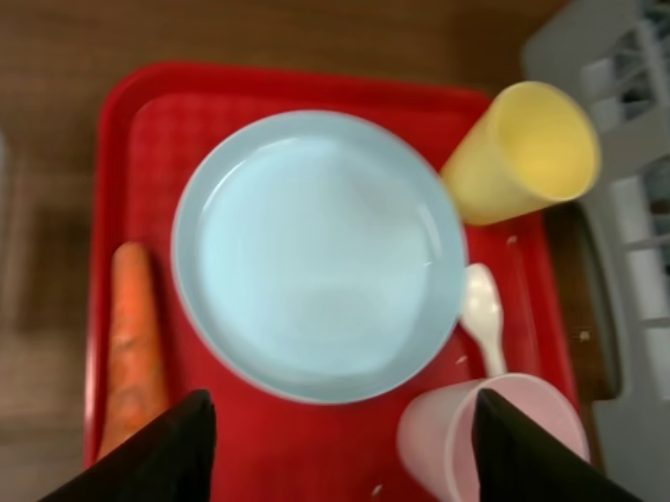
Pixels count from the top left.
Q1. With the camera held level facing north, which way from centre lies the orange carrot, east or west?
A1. West.

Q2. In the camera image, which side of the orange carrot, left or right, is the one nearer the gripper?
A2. Right.

